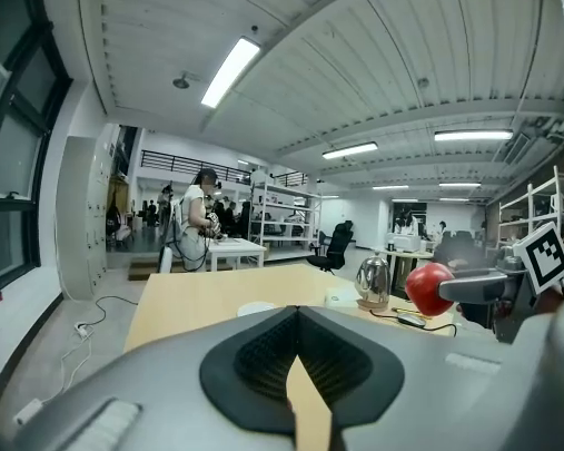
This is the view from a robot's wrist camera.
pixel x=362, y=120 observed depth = 2.37 m
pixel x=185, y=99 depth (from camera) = 2.08 m
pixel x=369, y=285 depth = 0.56 m
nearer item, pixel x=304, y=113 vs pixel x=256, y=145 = pixel x=304, y=113
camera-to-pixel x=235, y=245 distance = 1.78 m
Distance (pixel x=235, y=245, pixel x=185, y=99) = 2.42 m
